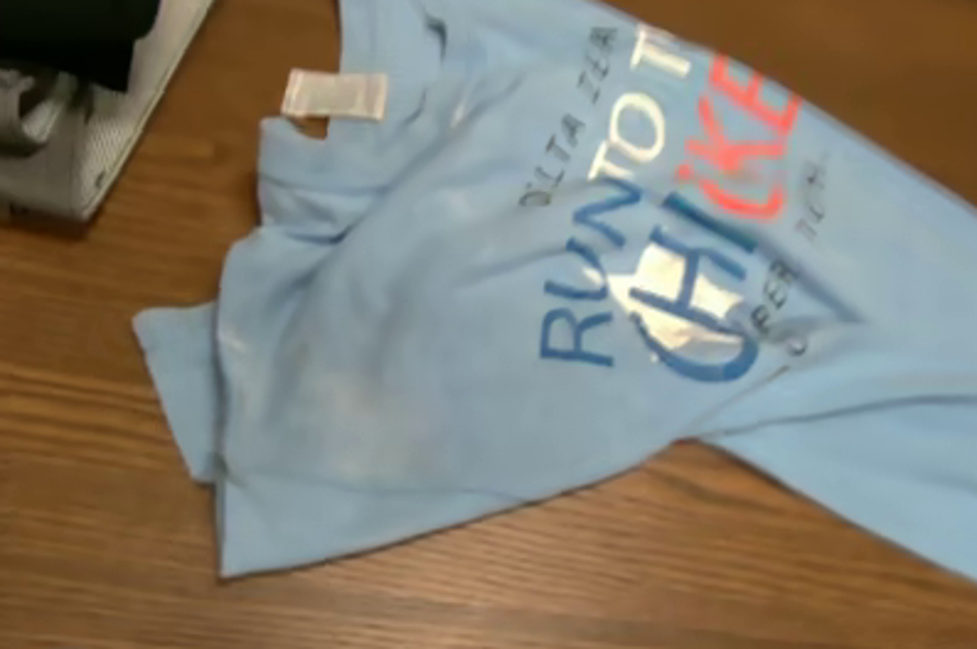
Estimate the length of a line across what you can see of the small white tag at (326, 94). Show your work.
Physical size ≈ 4.7 cm
Opposite edges: (286, 93), (385, 96)
Size in pixels = √((385 − 286)² + (96 − 93)²) = 99 px
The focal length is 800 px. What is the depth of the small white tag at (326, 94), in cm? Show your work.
Distance = focal length × physical size / size in pixels = 800 × 4.7 / 99 = 38.0 cm
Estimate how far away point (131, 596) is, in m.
0.28
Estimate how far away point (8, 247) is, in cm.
31.9
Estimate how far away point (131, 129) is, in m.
0.34
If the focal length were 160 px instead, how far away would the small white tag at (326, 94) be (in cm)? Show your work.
Distance = focal length × physical size / size in pixels = 160 × 4.7 / 99 = 7.6 cm
